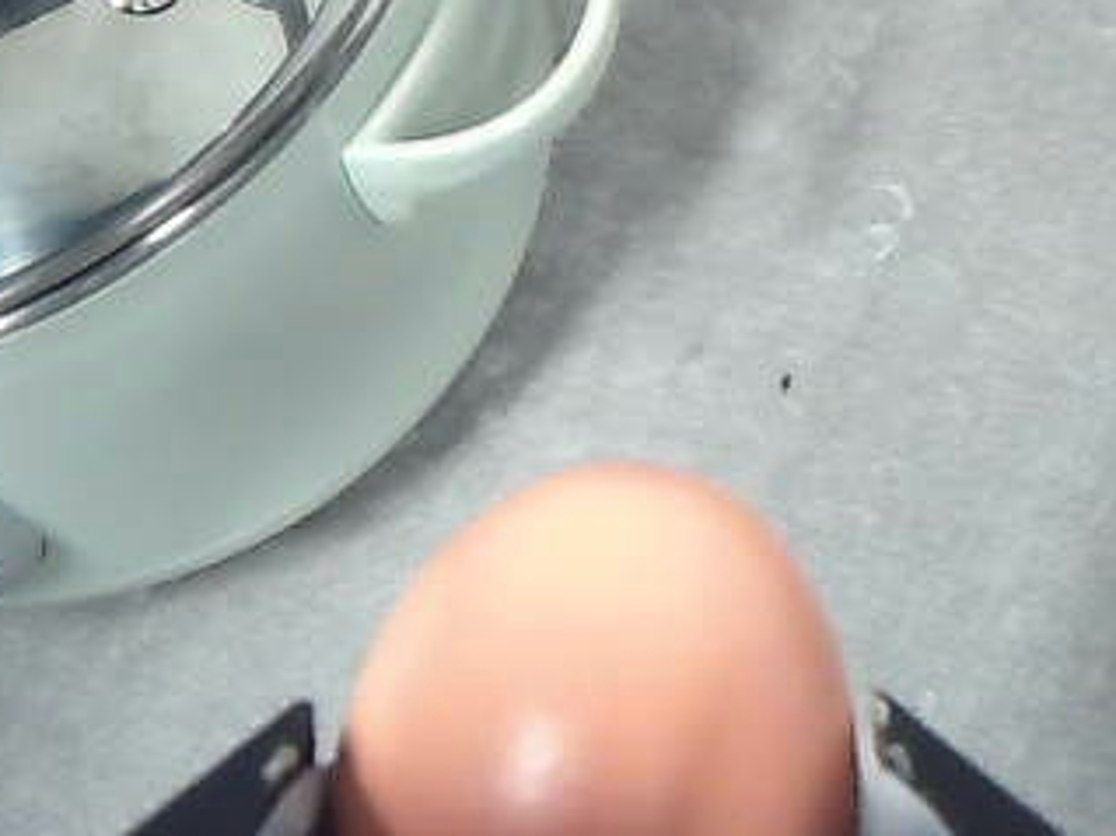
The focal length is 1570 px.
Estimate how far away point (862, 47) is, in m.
0.428
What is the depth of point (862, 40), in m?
0.429
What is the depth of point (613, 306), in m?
0.407
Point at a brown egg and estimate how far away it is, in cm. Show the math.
Location: (589, 795)
Opposite edges: (334, 816), (851, 816)
Apparent span = 851 - 334 = 517 px
True span ~ 3.9 cm
Depth = focal length * true span / apparent span = 1570 * 3.9 / 517 = 11.8 cm
